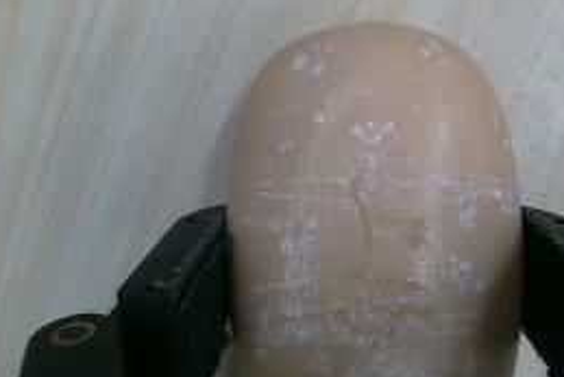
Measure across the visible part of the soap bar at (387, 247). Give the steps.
True size: about 5.0 cm
Edge pixels: (231, 247), (519, 247)
Size in the image = 519 - 231 = 288 px
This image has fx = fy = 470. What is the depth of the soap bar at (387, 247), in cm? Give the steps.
Distance = focal length * true size / size in the image = 470 * 5.0 / 288 = 8.2 cm
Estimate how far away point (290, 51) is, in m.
0.086
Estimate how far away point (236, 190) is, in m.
0.084
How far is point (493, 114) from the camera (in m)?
0.084
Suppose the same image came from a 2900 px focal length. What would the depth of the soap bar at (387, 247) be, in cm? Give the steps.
Distance = focal length * true size / size in the image = 2900 * 5.0 / 288 = 50.3 cm
